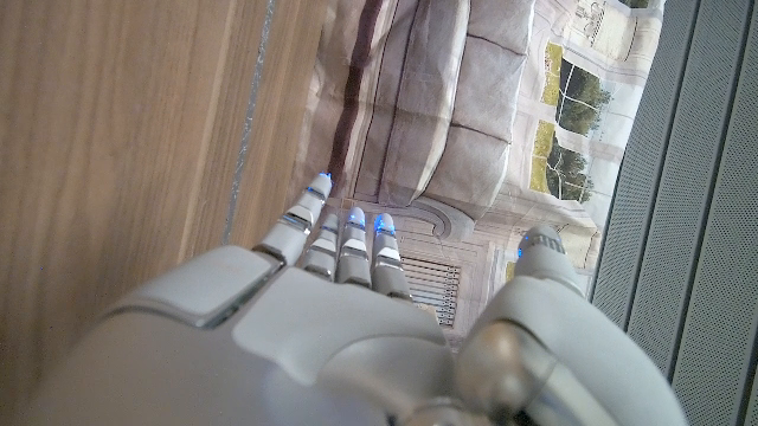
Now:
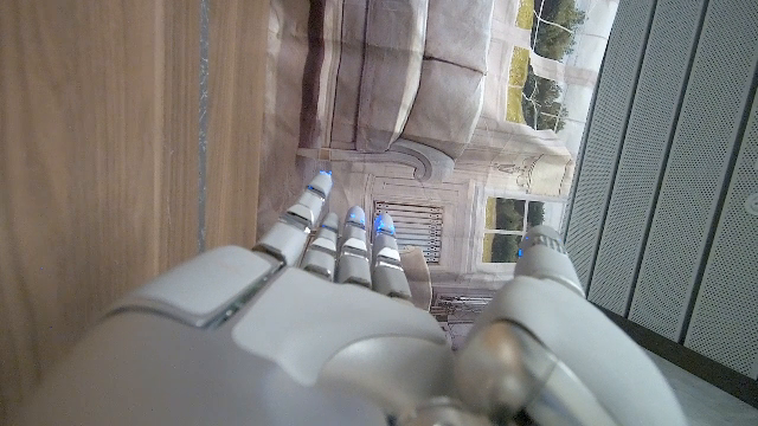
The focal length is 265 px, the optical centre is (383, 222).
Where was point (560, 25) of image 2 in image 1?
[586, 103]
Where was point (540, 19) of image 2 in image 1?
[565, 96]
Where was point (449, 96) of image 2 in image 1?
[473, 161]
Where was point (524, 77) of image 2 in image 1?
[548, 149]
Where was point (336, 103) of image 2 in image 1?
[364, 158]
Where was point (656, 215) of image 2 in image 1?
[693, 298]
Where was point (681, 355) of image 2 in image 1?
out of view
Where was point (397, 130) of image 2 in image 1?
[419, 188]
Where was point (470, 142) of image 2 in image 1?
[492, 206]
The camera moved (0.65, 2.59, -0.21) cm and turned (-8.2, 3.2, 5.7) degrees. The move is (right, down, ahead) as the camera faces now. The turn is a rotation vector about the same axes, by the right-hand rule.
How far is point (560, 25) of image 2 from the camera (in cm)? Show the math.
Match in image 1: (586, 103)
Lens distortion: small, but non-square pixels can throw off triangulation
Depth by eye ≈ 65.6 cm
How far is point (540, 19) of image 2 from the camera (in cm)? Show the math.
Match in image 1: (565, 96)
Lens distortion: small, but non-square pixels can throw off triangulation
Depth by eye ≈ 64.2 cm
